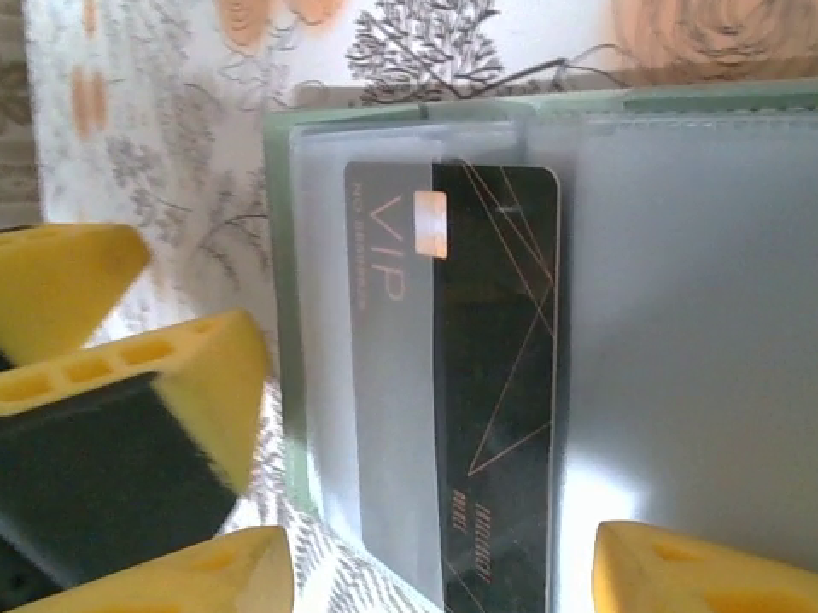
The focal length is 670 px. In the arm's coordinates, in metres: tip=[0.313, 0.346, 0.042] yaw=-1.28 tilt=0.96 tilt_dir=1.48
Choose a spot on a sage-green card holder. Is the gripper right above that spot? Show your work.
Sage-green card holder: at (772, 318)
Where the gripper would land: (556, 508)
Gap right in the image ≈ 0.033 m
Gap up in the image ≈ 0.035 m
Image right, in the arm's axes = (cos(yaw), sin(yaw)) = (cos(-1.28), sin(-1.28)) = (0.287, -0.958)
Image up, in the arm's axes = (-sin(yaw), cos(yaw)) = (0.958, 0.287)
Move = gap right × image right + gap up × image up = 0.033 × (0.287, -0.958) + 0.035 × (0.958, 0.287) = (0.043, -0.022) m
Goal = tip + move = (0.313, 0.346) + (0.043, -0.022) = (0.356, 0.324) m
Distance to move = √(0.043² + (-0.022)²) = 0.048 m
Lined up (within 0.02 m)? 0.048 ≥ 0.02, so no
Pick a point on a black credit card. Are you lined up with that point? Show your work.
Black credit card: at (499, 403)
Where the gripper would land: (556, 508)
Gap right in the image ≈ -0.011 m
Gap up in the image ≈ 0.015 m
Image right, in the arm's axes = (cos(yaw), sin(yaw)) = (cos(-1.28), sin(-1.28)) = (0.287, -0.958)
Image up, in the arm's axes = (-sin(yaw), cos(yaw)) = (0.958, 0.287)
Move = gap right × image right + gap up × image up = -0.011 × (0.287, -0.958) + 0.015 × (0.958, 0.287) = (0.011, 0.015) m
Goal = tip + move = (0.313, 0.346) + (0.011, 0.015) = (0.324, 0.361) m
Distance to move = √(0.011² + 0.015²) = 0.019 m
Lined up (within 0.02 m)? 0.019 < 0.02, so yes
